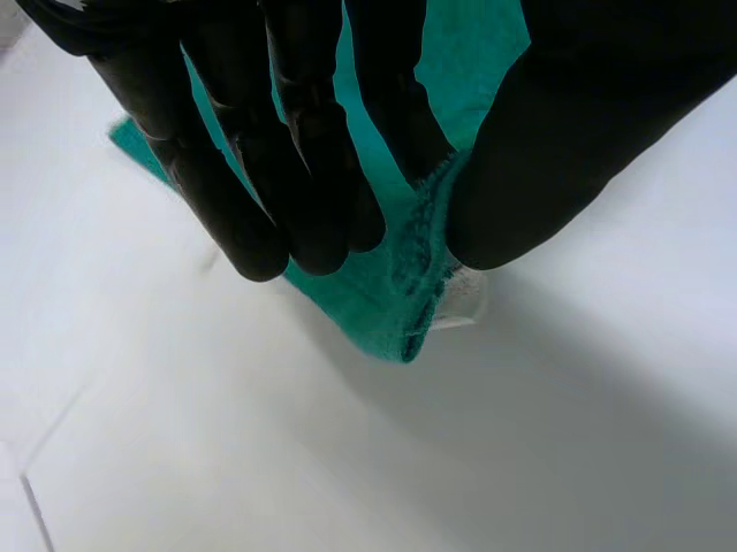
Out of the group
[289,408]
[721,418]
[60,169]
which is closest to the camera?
[721,418]

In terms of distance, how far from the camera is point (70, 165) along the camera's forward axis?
436mm

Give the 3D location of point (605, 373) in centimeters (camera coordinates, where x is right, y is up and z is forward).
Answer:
(10.5, -4.2, 20.0)

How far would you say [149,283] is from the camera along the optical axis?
33.7 cm

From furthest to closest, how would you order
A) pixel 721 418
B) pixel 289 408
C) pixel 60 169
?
pixel 60 169
pixel 289 408
pixel 721 418

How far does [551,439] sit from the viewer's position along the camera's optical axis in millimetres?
201

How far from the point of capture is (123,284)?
34.7cm

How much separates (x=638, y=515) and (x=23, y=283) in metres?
0.48

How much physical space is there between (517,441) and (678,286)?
0.10 metres

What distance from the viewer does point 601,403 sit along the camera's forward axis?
19.8cm

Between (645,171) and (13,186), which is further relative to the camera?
(13,186)

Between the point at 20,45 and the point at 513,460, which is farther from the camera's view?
the point at 20,45

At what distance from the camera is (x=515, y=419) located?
0.21 metres

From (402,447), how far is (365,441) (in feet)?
0.07

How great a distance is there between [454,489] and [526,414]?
0.05m

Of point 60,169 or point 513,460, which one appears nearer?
point 513,460

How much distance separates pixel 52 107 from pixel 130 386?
1.223 feet

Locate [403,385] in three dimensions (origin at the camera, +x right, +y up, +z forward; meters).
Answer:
(0.018, -0.055, 0.234)

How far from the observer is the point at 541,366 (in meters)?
0.21

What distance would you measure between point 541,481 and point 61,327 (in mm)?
364

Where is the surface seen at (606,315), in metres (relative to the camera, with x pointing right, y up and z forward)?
(0.108, -0.016, 0.206)

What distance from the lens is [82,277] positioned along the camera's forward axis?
369mm

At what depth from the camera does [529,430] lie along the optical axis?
0.674 ft
